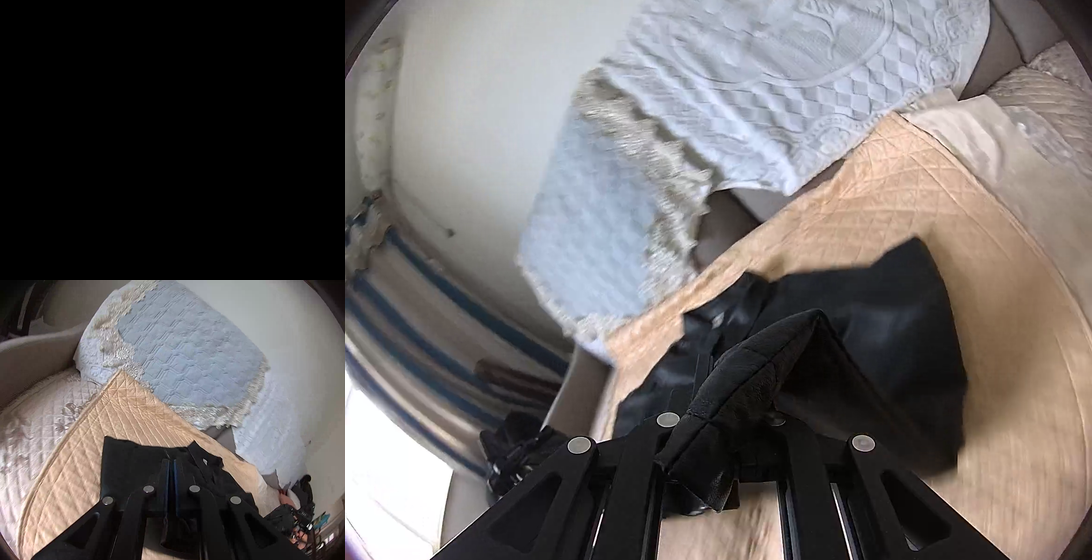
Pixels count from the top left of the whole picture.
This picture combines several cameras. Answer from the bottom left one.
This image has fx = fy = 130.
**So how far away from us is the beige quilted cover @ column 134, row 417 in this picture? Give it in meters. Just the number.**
0.374

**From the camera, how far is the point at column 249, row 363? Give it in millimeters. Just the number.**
452

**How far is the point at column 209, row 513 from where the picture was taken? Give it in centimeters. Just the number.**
5.4

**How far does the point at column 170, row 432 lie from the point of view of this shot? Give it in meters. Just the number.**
0.450

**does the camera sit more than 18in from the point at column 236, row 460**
yep

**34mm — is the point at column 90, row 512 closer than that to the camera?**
nope

